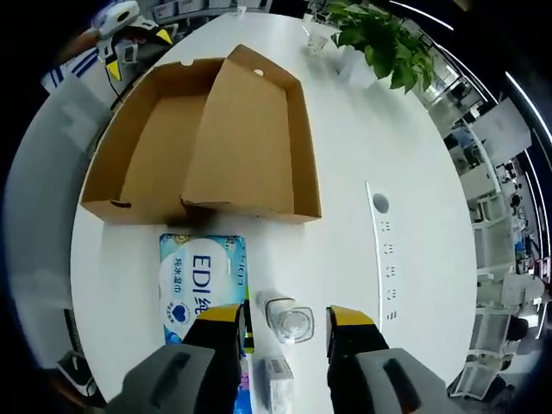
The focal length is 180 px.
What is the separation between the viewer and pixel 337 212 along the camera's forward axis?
0.934 ft

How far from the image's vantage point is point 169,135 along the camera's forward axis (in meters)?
0.245

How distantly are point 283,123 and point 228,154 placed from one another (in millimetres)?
146

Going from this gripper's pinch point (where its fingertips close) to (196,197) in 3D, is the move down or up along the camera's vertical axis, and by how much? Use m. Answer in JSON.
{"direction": "up", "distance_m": 0.078}

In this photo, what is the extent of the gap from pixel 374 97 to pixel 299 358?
0.705 metres

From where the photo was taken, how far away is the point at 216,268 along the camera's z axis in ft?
0.531

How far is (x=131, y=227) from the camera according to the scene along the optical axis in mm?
199

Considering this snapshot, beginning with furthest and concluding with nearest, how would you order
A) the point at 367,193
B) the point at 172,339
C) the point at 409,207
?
the point at 409,207
the point at 367,193
the point at 172,339

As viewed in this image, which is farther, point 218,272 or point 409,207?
point 409,207

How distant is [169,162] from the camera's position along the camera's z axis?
9.24 inches

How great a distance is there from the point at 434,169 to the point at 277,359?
2.151 feet

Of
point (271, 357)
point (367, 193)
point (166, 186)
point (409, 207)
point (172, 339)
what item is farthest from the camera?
point (409, 207)

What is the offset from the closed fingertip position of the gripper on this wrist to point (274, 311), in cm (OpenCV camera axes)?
(-2.0, 1.7, 0.6)

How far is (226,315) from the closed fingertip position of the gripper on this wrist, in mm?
59

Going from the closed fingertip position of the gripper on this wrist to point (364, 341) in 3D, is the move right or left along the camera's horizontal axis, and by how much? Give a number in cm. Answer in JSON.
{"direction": "right", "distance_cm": 2.5}

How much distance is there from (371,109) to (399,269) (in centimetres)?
43.0

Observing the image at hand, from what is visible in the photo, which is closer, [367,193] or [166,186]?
[166,186]

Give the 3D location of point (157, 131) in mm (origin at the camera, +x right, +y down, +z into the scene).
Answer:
(-232, -165, 241)

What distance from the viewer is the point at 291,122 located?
28.9 centimetres

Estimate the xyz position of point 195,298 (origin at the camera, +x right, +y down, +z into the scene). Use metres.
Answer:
(-0.083, 0.071, 0.144)

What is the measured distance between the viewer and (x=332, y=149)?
1.048 feet

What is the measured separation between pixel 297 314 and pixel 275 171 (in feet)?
0.623

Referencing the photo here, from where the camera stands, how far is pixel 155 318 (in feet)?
0.581

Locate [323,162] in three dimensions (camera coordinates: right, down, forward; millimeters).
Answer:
(68, -105, 305)

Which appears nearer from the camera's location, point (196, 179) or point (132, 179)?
point (196, 179)

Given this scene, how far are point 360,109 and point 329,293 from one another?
0.450 meters

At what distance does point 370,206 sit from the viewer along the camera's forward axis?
30.6cm
